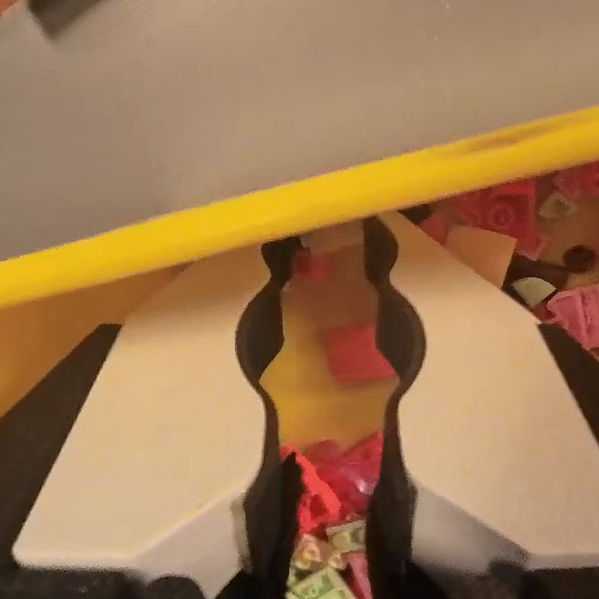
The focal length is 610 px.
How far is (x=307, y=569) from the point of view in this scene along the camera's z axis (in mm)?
182

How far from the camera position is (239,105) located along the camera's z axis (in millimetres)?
152

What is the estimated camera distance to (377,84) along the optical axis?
14.6 cm

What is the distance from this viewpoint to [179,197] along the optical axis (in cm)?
16.2

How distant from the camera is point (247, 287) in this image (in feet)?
0.340

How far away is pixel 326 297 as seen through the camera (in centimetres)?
16.0

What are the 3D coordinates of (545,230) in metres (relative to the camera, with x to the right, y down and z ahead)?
(0.063, -0.018, 0.149)

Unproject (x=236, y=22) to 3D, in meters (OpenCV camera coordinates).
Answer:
(-0.015, -0.067, 0.145)

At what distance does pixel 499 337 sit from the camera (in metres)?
0.091

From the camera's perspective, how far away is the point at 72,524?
6.9 centimetres

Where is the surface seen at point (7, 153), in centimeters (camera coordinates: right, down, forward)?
(-7.6, -3.9, 16.3)

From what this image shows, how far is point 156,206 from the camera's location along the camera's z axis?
164 millimetres
